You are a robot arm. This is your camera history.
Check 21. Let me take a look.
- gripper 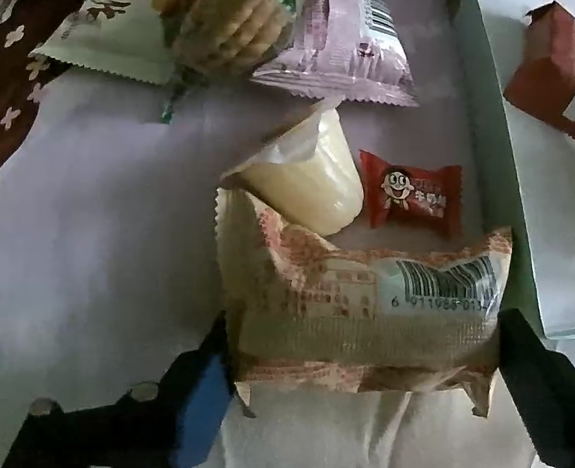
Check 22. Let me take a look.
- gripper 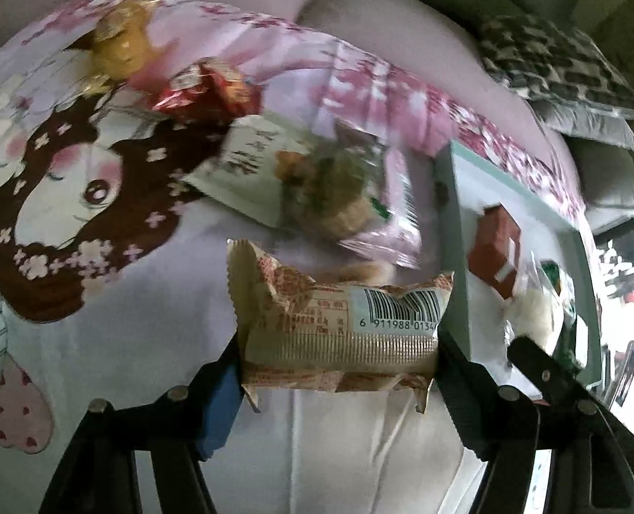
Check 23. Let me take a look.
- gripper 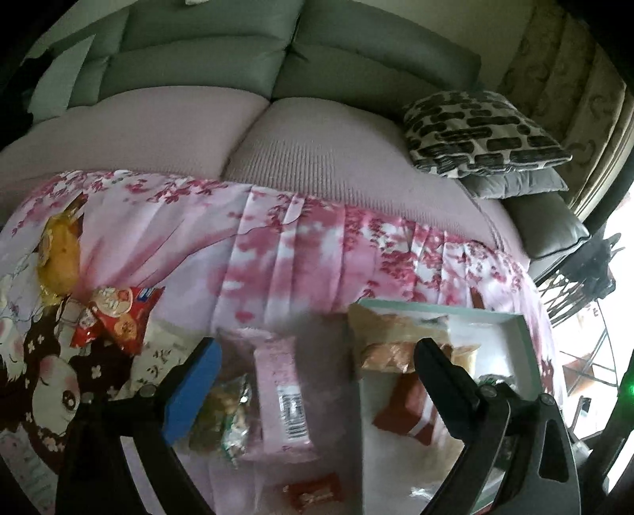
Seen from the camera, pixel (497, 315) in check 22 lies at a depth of 8.9 in.
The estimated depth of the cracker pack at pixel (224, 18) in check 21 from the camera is 4.2 in.
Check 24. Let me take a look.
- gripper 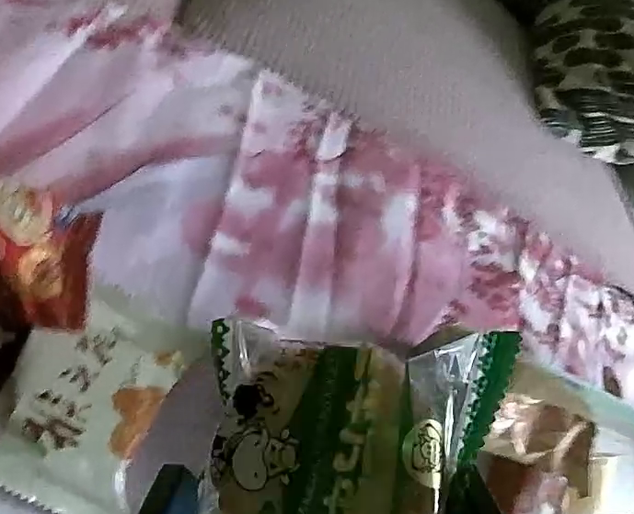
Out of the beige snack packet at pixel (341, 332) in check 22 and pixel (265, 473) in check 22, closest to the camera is the beige snack packet at pixel (341, 332) in check 22.
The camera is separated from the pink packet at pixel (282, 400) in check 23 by 5.7 in.
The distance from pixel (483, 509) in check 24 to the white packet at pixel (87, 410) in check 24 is 5.3 in.
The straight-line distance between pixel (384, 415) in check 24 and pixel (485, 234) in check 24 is 12.3 in.
